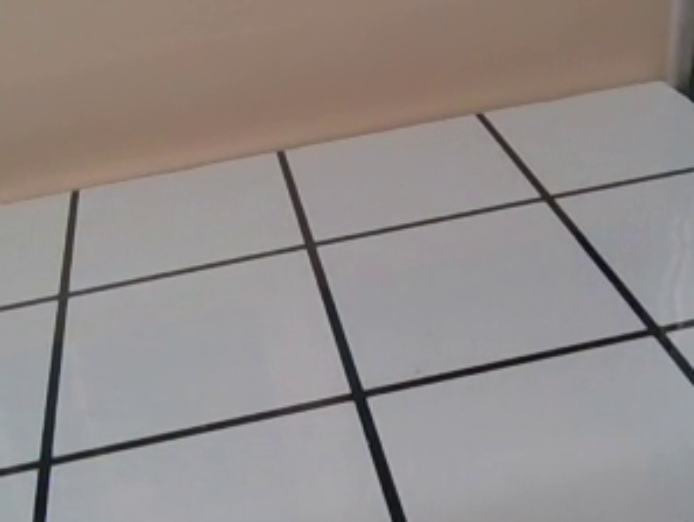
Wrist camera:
- How far is the surface at <655, 120> from where the picture was taken, in meters?
= 0.436
- How far is the surface at <264, 292> from where the picture was taken, in meters?
= 0.349
- How far is the surface at <550, 94> from where the picture was taken, in meters?
= 0.500
- How far is the surface at <646, 492> from where the picture was taken, in meters?
= 0.239
